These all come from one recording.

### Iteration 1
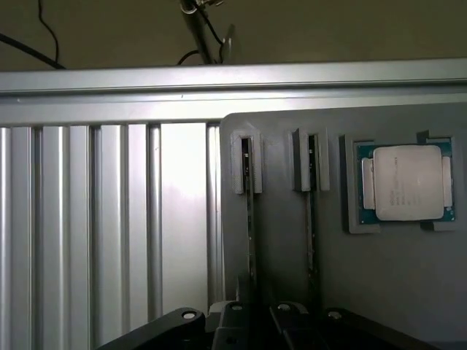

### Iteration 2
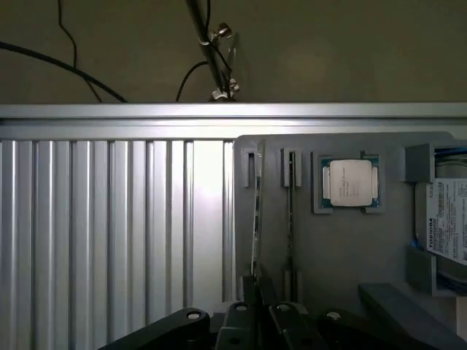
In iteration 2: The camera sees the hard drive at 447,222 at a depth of 8.6 inches.
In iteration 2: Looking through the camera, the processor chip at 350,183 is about 10.1 inches away.
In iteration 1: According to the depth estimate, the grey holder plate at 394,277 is 6.7 inches from the camera.
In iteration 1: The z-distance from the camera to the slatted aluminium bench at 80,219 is 7.6 inches.
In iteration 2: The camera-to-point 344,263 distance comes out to 10.6 inches.
